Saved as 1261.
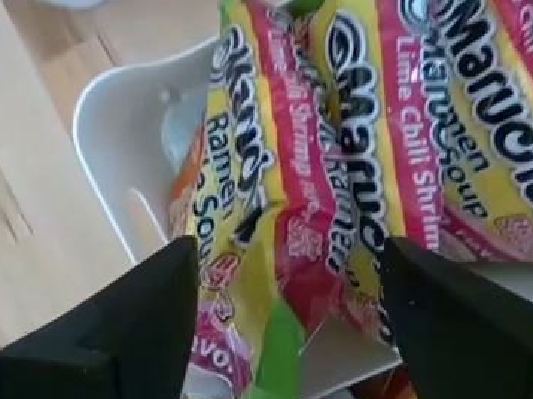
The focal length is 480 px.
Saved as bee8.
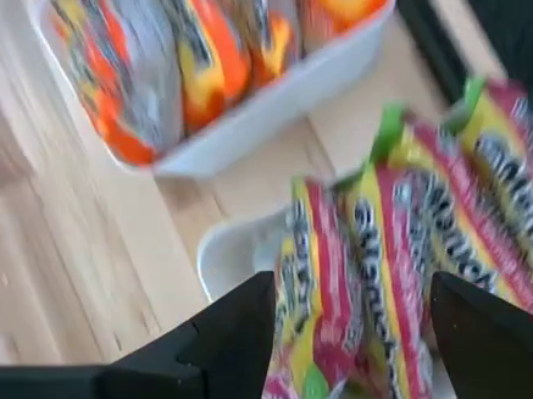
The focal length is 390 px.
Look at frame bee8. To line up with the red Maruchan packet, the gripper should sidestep right.
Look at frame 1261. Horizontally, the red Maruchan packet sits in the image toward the right.
